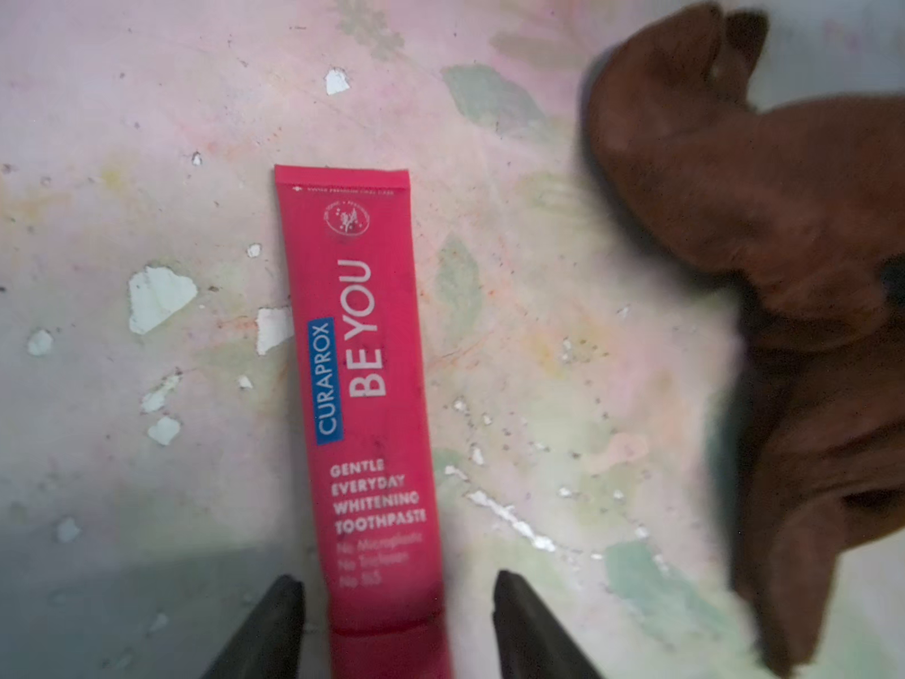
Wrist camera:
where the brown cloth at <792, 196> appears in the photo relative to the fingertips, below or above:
above
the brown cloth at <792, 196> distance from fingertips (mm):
157
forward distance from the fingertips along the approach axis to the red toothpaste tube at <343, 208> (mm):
61
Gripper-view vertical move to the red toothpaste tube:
up
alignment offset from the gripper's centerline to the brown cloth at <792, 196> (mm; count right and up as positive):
(122, 76)
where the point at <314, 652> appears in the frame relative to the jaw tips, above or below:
below
